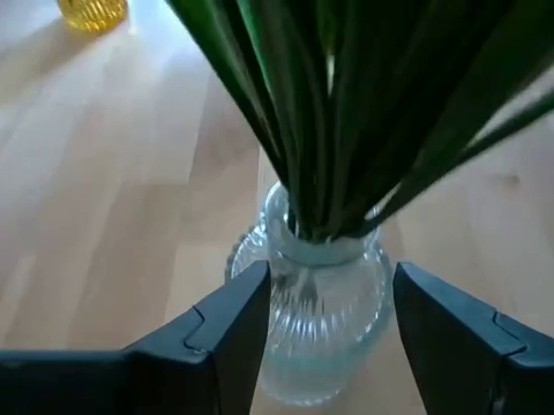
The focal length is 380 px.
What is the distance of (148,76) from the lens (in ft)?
1.12

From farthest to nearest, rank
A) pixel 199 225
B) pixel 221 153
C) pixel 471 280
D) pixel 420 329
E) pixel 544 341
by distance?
pixel 221 153, pixel 199 225, pixel 471 280, pixel 420 329, pixel 544 341

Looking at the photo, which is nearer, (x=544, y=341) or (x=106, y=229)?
(x=544, y=341)

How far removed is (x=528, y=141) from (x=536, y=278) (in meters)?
0.12

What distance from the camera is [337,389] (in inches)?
6.93

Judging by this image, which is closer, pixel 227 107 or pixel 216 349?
pixel 216 349

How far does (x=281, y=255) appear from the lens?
114 mm

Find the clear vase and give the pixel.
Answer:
(313, 310)

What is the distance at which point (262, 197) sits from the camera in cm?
25.8

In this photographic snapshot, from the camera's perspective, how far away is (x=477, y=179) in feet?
0.86

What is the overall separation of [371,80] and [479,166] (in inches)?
9.35

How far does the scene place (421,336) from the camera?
7.8 cm

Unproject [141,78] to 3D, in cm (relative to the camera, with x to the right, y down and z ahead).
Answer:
(-12.0, -11.4, 34.1)

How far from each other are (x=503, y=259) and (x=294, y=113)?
0.20m

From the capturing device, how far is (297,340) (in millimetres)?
125

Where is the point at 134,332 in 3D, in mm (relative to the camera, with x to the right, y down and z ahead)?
(-77, 68, 207)

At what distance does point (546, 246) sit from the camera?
8.94 inches

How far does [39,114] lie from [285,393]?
0.29 meters
